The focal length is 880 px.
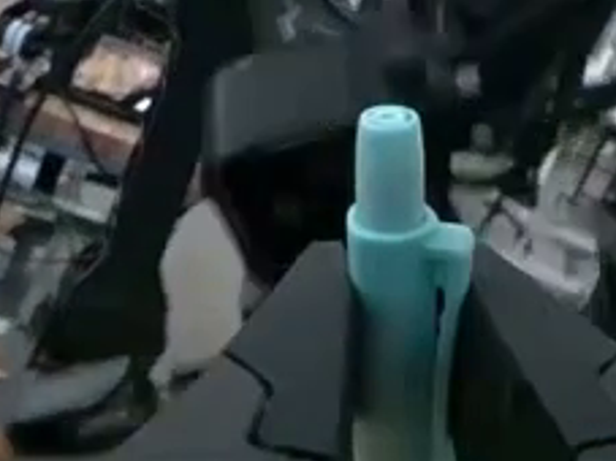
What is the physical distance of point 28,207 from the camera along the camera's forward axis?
2.722 metres

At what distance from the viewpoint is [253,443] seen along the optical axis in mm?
63

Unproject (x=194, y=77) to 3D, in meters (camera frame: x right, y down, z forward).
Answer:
(-0.073, -0.099, 0.560)

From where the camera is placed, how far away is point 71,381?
24.43 inches

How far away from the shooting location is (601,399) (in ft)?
0.223

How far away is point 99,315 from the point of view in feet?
2.025

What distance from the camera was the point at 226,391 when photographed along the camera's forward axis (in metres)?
0.070

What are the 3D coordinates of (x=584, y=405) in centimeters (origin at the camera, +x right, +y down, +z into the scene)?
(2.1, 1.3, 6.7)

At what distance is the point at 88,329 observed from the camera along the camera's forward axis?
619 millimetres

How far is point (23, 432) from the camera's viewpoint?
587 millimetres

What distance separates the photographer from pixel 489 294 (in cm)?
9.0
